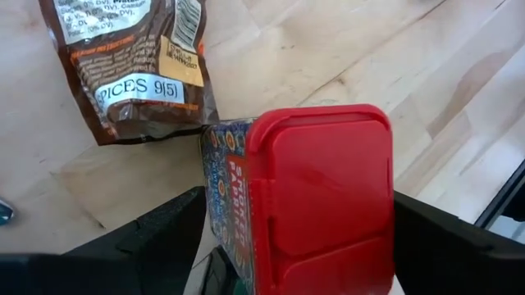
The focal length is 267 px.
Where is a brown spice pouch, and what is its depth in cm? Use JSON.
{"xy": [130, 69], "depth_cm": 9.3}
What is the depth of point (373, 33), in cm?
17.4
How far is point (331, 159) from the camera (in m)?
0.071
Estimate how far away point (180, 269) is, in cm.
8.4
